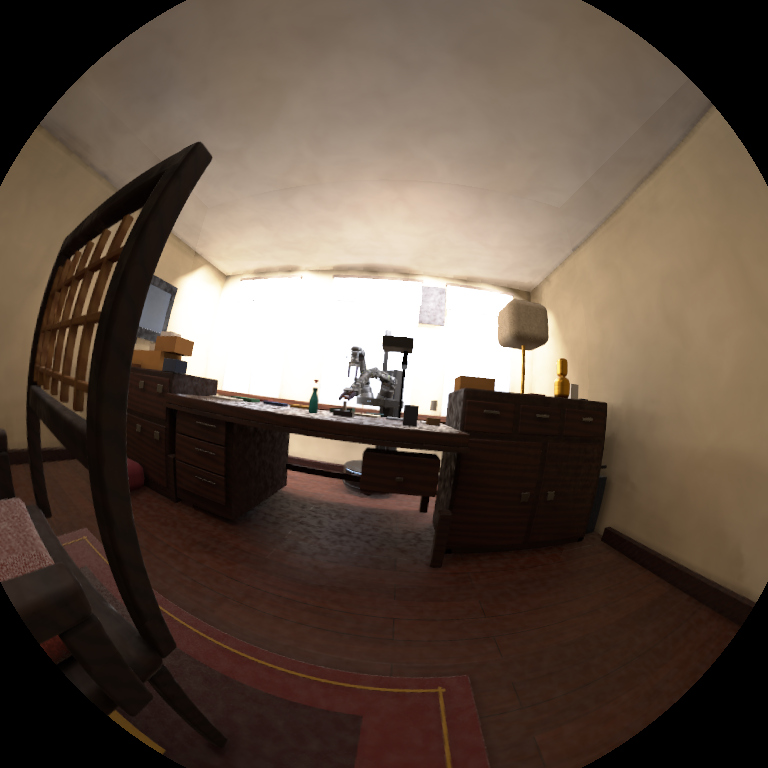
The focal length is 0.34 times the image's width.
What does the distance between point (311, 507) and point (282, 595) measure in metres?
1.096

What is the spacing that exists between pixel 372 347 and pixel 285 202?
193.7cm

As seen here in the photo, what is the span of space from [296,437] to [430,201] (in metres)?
3.043

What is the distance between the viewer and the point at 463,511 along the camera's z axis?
136.7 centimetres

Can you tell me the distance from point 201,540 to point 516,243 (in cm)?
357.6

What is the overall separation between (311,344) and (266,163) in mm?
2244

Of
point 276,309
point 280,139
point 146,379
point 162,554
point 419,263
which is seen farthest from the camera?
point 276,309

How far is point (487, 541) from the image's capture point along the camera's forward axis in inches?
52.62

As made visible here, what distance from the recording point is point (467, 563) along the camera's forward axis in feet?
4.050

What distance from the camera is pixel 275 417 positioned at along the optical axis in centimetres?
130.4

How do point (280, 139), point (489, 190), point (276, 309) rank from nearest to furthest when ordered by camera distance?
point (280, 139) → point (489, 190) → point (276, 309)

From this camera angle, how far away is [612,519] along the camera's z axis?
123.9 cm

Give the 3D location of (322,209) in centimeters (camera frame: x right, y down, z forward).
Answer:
(-59.3, -168.3, 207.4)

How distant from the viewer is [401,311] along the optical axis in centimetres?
316.8

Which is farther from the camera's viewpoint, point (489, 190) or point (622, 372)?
point (489, 190)

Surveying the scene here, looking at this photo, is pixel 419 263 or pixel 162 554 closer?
pixel 162 554

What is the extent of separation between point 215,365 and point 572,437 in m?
4.286

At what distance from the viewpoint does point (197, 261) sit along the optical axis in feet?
8.942

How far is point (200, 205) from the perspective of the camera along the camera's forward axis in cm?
176.1

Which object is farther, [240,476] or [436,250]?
[436,250]

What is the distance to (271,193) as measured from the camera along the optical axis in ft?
5.869

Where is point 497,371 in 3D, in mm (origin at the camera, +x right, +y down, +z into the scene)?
(1415, -156, 3035)

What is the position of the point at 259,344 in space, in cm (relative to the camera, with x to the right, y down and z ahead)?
(-169.6, -53.8, 324.4)
